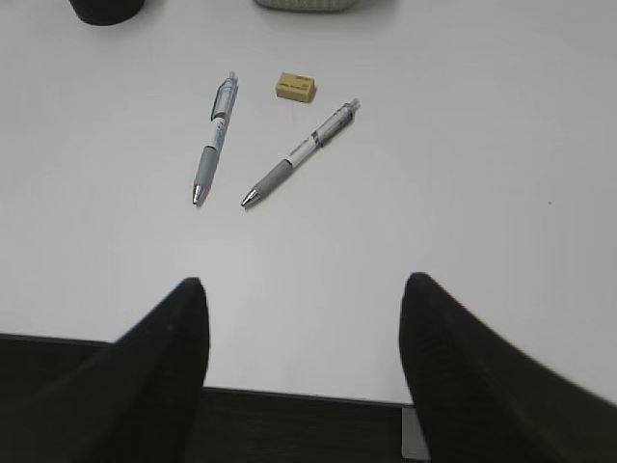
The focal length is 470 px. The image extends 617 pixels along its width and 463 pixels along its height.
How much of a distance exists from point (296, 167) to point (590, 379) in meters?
0.259

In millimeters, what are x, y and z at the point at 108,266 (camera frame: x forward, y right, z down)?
(361, -153, 41)

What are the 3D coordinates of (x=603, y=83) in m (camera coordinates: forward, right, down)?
(0.430, 0.264, -0.117)

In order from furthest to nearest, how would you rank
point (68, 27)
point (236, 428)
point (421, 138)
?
1. point (236, 428)
2. point (68, 27)
3. point (421, 138)

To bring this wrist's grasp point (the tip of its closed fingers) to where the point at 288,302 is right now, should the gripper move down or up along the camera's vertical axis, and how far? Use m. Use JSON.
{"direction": "down", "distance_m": 0.039}

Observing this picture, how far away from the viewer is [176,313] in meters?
0.096

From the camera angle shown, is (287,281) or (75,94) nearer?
(287,281)

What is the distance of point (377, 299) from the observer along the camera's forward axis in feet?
1.110

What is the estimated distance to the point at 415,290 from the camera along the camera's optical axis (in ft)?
0.354

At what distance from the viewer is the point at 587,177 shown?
15.04 inches

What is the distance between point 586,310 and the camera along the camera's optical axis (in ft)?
1.080

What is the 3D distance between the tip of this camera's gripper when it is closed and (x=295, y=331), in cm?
21.6

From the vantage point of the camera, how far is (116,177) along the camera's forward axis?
0.402m

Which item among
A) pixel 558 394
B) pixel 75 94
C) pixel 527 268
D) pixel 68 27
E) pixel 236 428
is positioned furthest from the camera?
pixel 236 428

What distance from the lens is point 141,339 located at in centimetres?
8.7

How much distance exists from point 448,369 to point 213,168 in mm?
337

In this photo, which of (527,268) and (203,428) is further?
(203,428)

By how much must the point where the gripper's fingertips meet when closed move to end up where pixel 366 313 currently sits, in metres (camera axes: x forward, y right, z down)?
(0.212, 0.041, 0.046)

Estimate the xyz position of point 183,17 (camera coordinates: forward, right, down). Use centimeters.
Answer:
(50.2, -13.3, -20.6)

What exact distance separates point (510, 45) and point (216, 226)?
32.9cm

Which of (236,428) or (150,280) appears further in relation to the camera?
(236,428)

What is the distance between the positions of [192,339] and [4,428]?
0.146 ft

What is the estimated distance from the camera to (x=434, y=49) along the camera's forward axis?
462mm

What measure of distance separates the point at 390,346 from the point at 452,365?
24.5 centimetres

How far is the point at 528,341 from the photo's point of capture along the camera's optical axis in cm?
32.0

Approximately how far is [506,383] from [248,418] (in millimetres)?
999

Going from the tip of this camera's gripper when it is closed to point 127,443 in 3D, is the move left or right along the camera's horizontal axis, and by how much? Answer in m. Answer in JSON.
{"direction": "left", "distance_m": 0.026}
